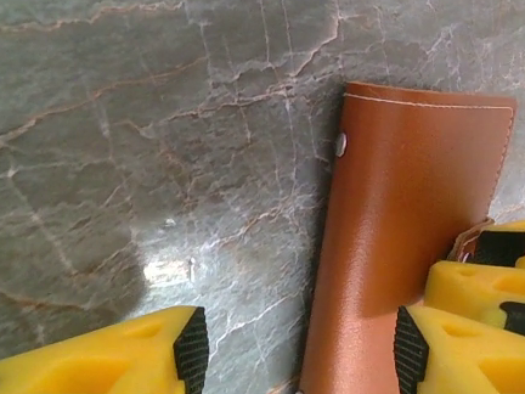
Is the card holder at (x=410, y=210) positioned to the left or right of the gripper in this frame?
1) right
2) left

1

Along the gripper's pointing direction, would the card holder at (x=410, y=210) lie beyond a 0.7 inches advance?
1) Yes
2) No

1

